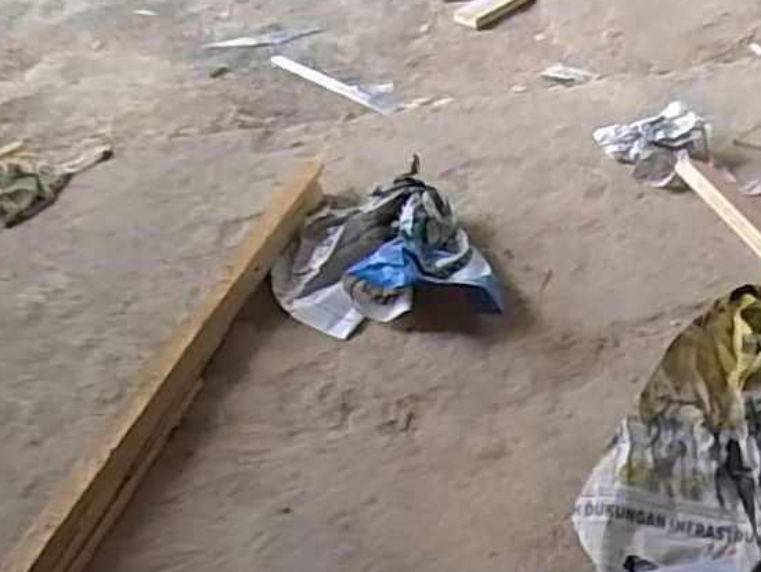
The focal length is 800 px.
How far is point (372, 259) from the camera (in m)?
0.82
